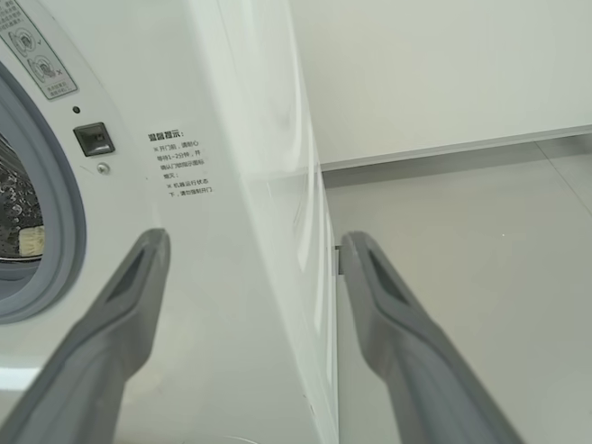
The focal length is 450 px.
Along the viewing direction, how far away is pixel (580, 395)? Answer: The estimated depth of pixel (580, 395) from the camera is 55.5 cm.
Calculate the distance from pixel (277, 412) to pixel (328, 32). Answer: A string stretched from pixel (277, 412) to pixel (328, 32) would measure 62.5 cm.
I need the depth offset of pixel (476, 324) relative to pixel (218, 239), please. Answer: The distance from the camera to pixel (476, 324) minus the distance to pixel (218, 239) comes out to 37.7 cm.
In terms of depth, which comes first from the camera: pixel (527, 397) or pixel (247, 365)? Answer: Between pixel (527, 397) and pixel (247, 365), the one more in the foreground is pixel (247, 365).
